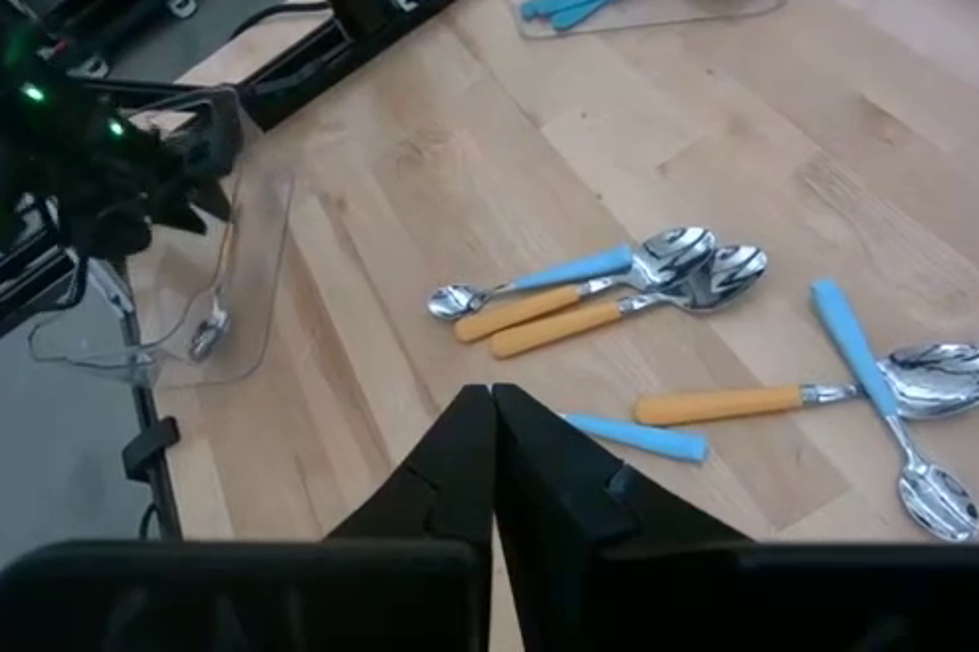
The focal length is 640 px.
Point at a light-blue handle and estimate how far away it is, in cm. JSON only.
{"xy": [839, 318], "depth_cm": 38.4}
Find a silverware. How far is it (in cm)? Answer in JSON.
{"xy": [720, 282], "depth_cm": 41.2}
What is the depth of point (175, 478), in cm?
53.7
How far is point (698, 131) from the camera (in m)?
0.487
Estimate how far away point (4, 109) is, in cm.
40.6
